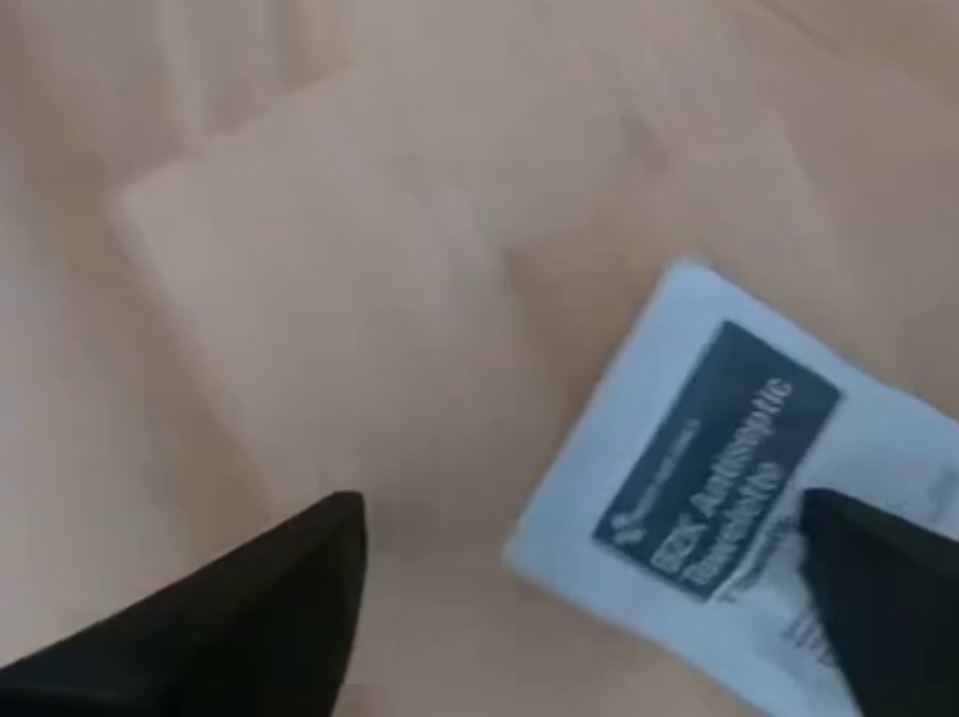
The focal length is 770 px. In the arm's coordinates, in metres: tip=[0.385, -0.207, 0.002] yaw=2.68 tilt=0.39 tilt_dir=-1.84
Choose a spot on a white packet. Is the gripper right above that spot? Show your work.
White packet: at (735, 417)
Spot straight below the gripper: (593, 528)
Offset right in the image ≈ 0.021 m
Offset up in the image ≈ 0.016 m
Image right, in the arm's axes = (cos(yaw), sin(yaw)) = (cos(2.68), sin(2.68)) = (-0.895, 0.445)
Image up, in the arm's axes = (-sin(yaw), cos(yaw)) = (-0.445, -0.895)
Move = offset right × image right + offset up × image up = 0.021 × (-0.895, 0.445) + 0.016 × (-0.445, -0.895) = (-0.026, -0.005) m
Target = tip + move = (0.385, -0.207) + (-0.026, -0.005) = (0.359, -0.212) m
Length of the move = √((-0.026)² + (-0.005)²) = 0.026 m
Lined up (within 0.02 m)? 0.026 ≥ 0.02, so no
